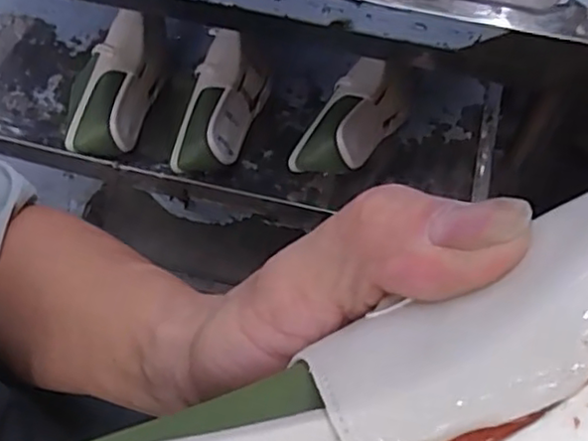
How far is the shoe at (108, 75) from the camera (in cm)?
78.3
